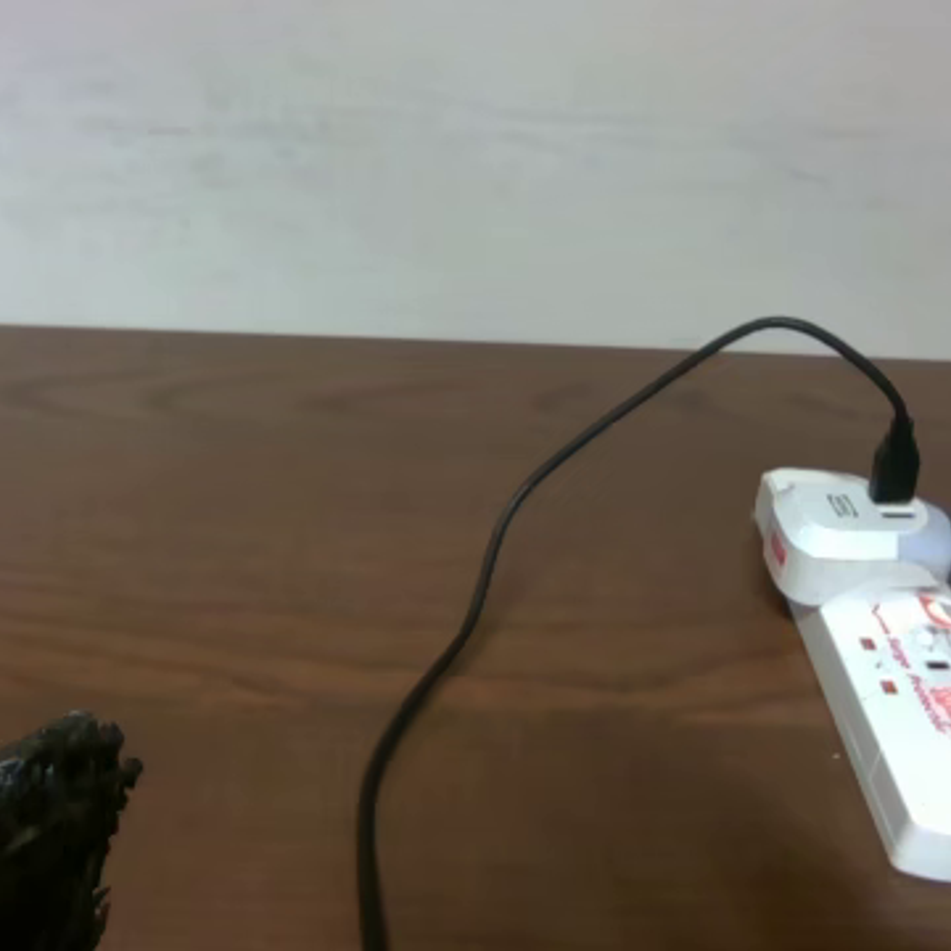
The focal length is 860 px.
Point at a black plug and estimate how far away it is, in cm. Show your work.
Position in the image: (894, 474)
Edge pixels: (894, 418), (894, 503)
Size in pixels = 503 - 418 = 85 px
Actual size ≈ 3.5 cm
Depth = focal length · actual size / size in pixels = 860 · 3.5 / 85 = 35.4 cm
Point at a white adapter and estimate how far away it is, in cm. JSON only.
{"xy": [859, 556], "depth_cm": 32.9}
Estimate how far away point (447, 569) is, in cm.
39.3
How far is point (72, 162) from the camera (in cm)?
56.3
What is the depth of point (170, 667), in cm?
33.5
